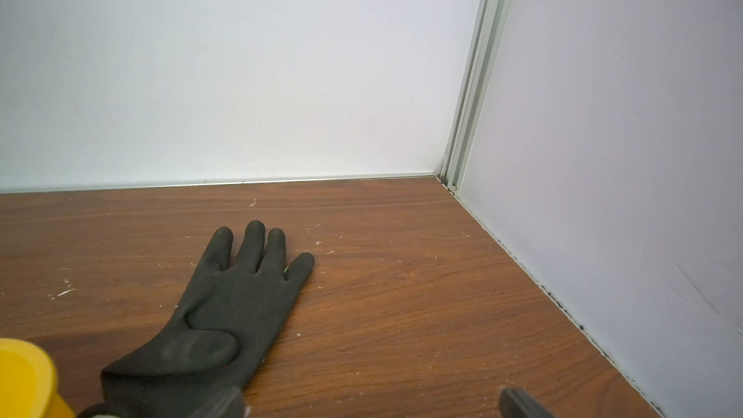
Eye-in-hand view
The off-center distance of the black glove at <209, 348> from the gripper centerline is 11.1 cm left.
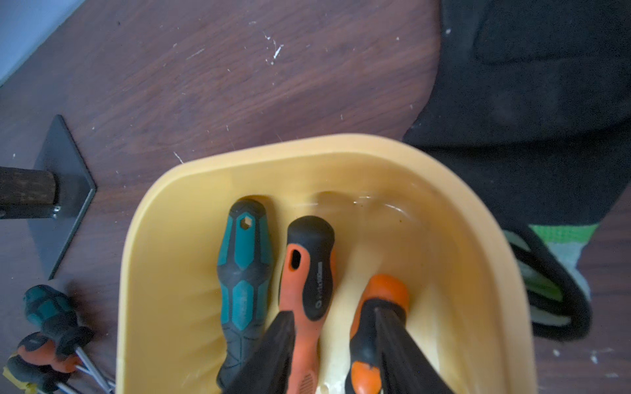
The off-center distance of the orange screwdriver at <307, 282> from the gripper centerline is 1.4 cm left.
